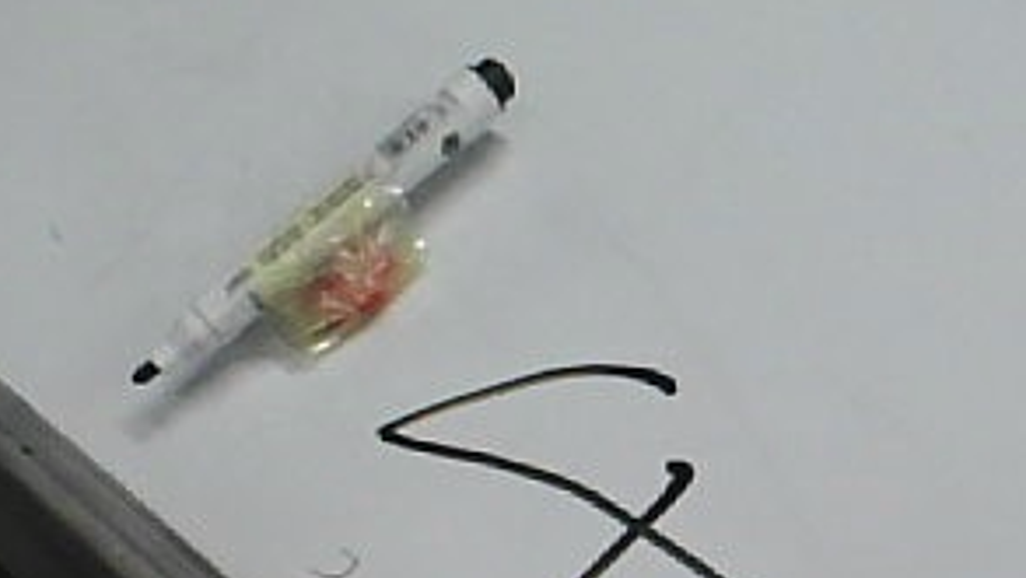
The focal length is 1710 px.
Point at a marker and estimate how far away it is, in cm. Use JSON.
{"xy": [341, 260], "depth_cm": 46.3}
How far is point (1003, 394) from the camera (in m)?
0.396
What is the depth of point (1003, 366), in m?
0.399
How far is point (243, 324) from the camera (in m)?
0.467
